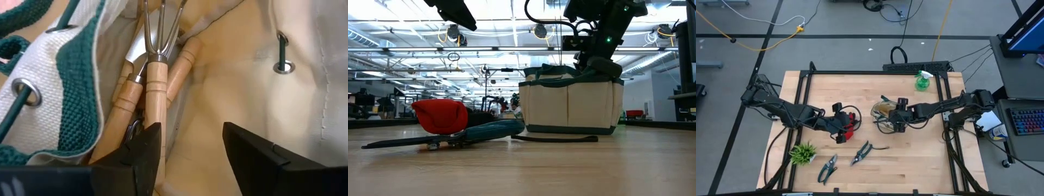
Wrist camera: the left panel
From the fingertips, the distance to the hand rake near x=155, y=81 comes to 4 cm.
